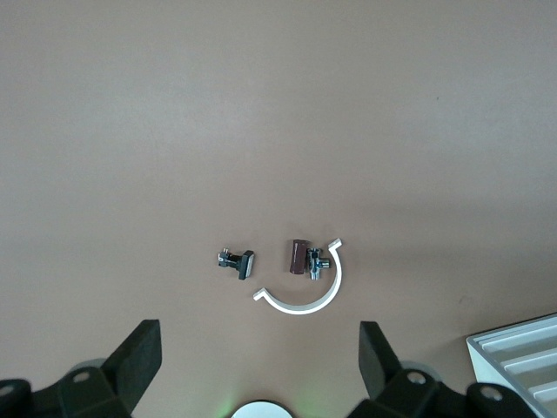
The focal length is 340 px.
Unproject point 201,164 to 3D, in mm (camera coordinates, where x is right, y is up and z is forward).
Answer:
(-148, 90, 627)

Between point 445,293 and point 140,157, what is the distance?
2.093ft

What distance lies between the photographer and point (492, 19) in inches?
22.27

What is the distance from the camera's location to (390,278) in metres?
0.651

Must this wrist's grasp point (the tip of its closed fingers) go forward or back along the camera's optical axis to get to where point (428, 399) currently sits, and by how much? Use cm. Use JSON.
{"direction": "back", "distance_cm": 6.9}

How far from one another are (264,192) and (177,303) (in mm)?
287

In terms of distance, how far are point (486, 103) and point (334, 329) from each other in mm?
504

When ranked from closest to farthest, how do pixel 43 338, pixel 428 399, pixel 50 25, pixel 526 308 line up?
pixel 428 399
pixel 50 25
pixel 526 308
pixel 43 338

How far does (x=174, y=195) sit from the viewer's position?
0.639 metres

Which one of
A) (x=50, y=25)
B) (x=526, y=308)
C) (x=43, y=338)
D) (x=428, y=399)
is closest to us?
(x=428, y=399)

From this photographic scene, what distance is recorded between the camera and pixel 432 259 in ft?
2.108

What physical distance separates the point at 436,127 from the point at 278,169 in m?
0.293

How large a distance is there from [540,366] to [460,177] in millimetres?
347

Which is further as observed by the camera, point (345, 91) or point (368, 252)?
point (368, 252)

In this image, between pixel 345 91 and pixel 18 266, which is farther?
pixel 18 266

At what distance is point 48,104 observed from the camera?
617 millimetres

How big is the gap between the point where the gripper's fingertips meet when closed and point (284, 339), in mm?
552

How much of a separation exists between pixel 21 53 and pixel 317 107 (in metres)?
0.540

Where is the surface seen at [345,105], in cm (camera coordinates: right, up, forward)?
(11.4, 19.0, 59.9)

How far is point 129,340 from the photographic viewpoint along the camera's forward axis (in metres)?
0.130

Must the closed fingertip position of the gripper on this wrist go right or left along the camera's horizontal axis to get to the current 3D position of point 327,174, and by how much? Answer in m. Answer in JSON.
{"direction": "right", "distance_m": 0.096}

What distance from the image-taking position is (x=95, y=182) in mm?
639

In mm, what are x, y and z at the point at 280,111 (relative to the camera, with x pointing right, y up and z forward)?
(-1, 181, 605)

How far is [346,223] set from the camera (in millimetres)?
636

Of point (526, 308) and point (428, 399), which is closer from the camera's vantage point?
point (428, 399)

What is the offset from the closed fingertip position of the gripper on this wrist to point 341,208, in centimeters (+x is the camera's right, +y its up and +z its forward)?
(12.3, 7.0, 46.7)

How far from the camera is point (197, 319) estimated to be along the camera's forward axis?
68.0 centimetres
